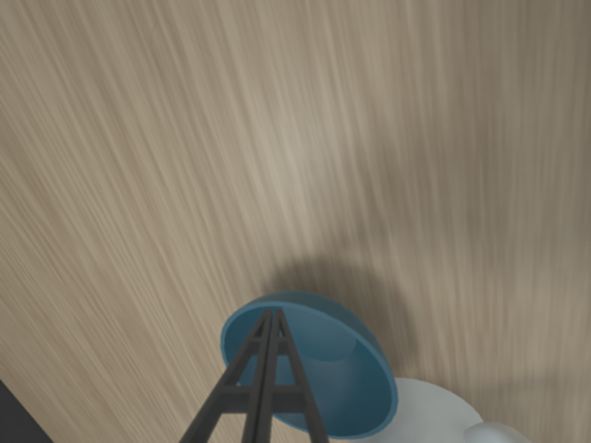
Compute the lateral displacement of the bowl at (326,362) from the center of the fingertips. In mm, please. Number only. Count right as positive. 32
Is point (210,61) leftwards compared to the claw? yep
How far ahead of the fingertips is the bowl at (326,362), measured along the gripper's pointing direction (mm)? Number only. 53
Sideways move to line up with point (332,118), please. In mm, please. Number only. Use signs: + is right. 28
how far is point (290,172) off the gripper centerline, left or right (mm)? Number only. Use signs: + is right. 7
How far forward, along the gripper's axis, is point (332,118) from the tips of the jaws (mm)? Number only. 30
